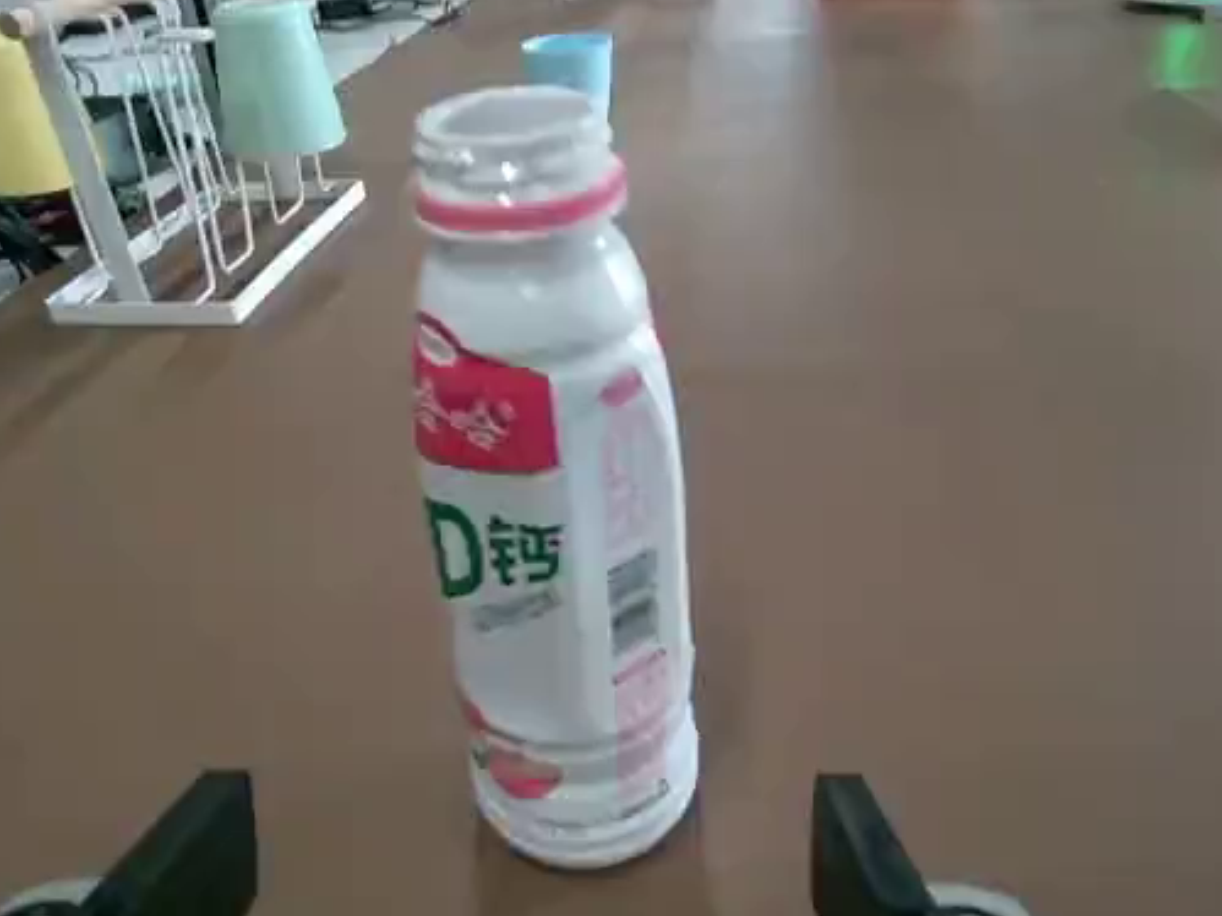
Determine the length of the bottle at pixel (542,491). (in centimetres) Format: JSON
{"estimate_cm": 19.6}

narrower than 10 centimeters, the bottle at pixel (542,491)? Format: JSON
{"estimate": true}

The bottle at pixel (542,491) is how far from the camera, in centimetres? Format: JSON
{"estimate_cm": 19.6}

